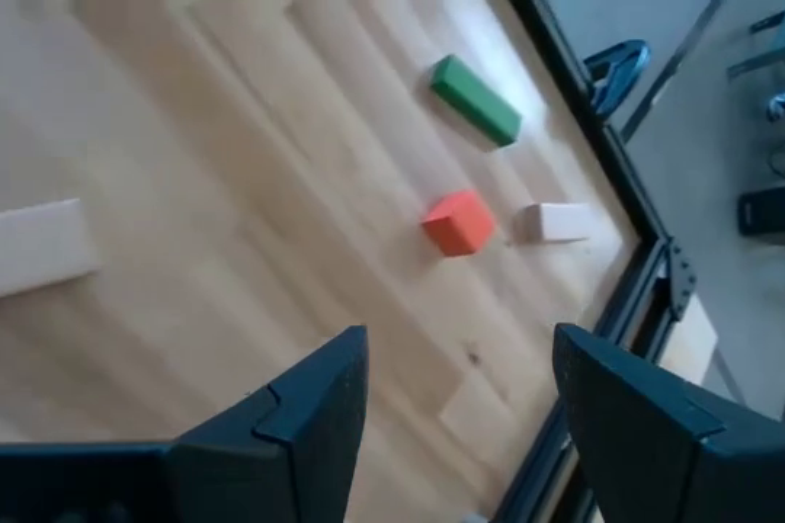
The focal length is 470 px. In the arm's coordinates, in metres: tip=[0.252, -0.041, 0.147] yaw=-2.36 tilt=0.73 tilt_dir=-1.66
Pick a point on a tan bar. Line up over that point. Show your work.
Tan bar: at (19, 253)
Where the gripper would land: (261, 319)
Error right in the picture ≈ -0.100 m
Error up in the picture ≈ 0.029 m
Picture right, in the arm's axes = (cos(yaw), sin(yaw)) = (cos(-2.36), sin(-2.36)) = (-0.710, -0.704)
Picture up, in the arm's axes = (-sin(yaw), cos(yaw)) = (0.704, -0.710)
Move = error right × picture right + error up × picture up = -0.100 × (-0.710, -0.704) + 0.029 × (0.704, -0.710) = (0.091, 0.050) m
Goal = tip + move = (0.252, -0.041) + (0.091, 0.050) = (0.343, 0.009) m
Length of the move = √(0.091² + 0.050²) = 0.104 m
Lined up before the move (within 0.02 m)? 0.104 ≥ 0.02, so no
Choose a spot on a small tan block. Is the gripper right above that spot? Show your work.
Small tan block: at (558, 223)
Where the gripper would land: (261, 319)
Error right in the picture ≈ 0.239 m
Error up in the picture ≈ 0.075 m
Picture right, in the arm's axes = (cos(yaw), sin(yaw)) = (cos(-2.36), sin(-2.36)) = (-0.710, -0.704)
Picture up, in the arm's axes = (-sin(yaw), cos(yaw)) = (0.704, -0.710)
Move = error right × picture right + error up × picture up = 0.239 × (-0.710, -0.704) + 0.075 × (0.704, -0.710) = (-0.117, -0.222) m
Goal = tip + move = (0.252, -0.041) + (-0.117, -0.222) = (0.135, -0.263) m
Length of the move = √((-0.117)² + (-0.222)²) = 0.251 m
Lined up (within 0.02 m)? 0.251 ≥ 0.02, so no
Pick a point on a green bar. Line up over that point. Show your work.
Green bar: at (474, 99)
Where the gripper would land: (261, 319)
Error right in the picture ≈ 0.143 m
Error up in the picture ≈ 0.154 m
Picture right, in the arm's axes = (cos(yaw), sin(yaw)) = (cos(-2.36), sin(-2.36)) = (-0.710, -0.704)
Picture up, in the arm's axes = (-sin(yaw), cos(yaw)) = (0.704, -0.710)
Move = error right × picture right + error up × picture up = 0.143 × (-0.710, -0.704) + 0.154 × (0.704, -0.710) = (0.007, -0.210) m
Goal = tip + move = (0.252, -0.041) + (0.007, -0.210) = (0.259, -0.251) m
Length of the move = √(0.007² + (-0.210)²) = 0.210 m
Lined up before the move (within 0.02 m)? 0.210 ≥ 0.02, so no
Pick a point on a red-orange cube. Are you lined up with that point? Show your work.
Red-orange cube: at (457, 224)
Where the gripper would land: (261, 319)
Error right in the picture ≈ 0.112 m
Error up in the picture ≈ 0.058 m
Picture right, in the arm's axes = (cos(yaw), sin(yaw)) = (cos(-2.36), sin(-2.36)) = (-0.710, -0.704)
Picture up, in the arm's axes = (-sin(yaw), cos(yaw)) = (0.704, -0.710)
Move = error right × picture right + error up × picture up = 0.112 × (-0.710, -0.704) + 0.058 × (0.704, -0.710) = (-0.039, -0.120) m
Goal = tip + move = (0.252, -0.041) + (-0.039, -0.120) = (0.213, -0.161) m
Length of the move = √((-0.039)² + (-0.120)²) = 0.126 m
Lined up (within 0.02 m)? 0.126 ≥ 0.02, so no
